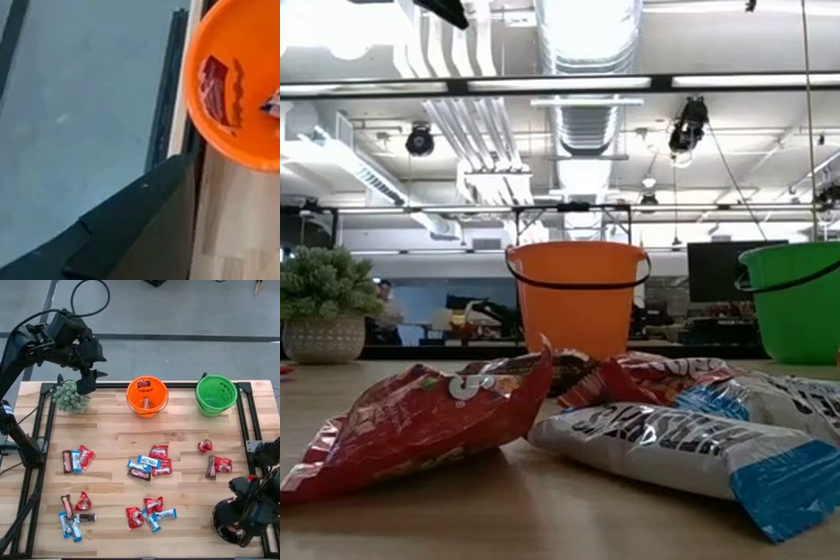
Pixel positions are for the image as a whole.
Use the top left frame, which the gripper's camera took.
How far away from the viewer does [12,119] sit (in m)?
1.822

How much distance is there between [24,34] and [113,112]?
1.606ft

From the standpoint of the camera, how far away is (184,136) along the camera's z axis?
0.546m

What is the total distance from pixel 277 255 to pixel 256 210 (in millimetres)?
47

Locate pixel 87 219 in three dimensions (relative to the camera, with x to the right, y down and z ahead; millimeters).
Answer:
(-7, 11, 81)

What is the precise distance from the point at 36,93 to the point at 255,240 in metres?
1.397

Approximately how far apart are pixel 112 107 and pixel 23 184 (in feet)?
1.192

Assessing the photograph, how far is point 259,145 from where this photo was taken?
468 millimetres

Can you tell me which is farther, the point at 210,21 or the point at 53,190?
the point at 53,190

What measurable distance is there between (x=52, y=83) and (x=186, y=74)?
140.3 cm

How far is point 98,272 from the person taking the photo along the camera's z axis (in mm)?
65

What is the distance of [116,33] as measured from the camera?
1.720 metres

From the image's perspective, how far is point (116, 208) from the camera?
0.083 metres

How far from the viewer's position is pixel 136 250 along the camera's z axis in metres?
0.071

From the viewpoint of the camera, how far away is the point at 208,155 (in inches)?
21.41

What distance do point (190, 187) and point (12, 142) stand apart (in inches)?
68.72

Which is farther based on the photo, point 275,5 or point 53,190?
point 53,190

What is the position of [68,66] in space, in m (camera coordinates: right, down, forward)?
(-0.223, -0.243, 1.775)

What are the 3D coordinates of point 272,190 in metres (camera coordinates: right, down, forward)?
(0.130, 0.050, 0.504)

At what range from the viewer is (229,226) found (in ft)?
1.695
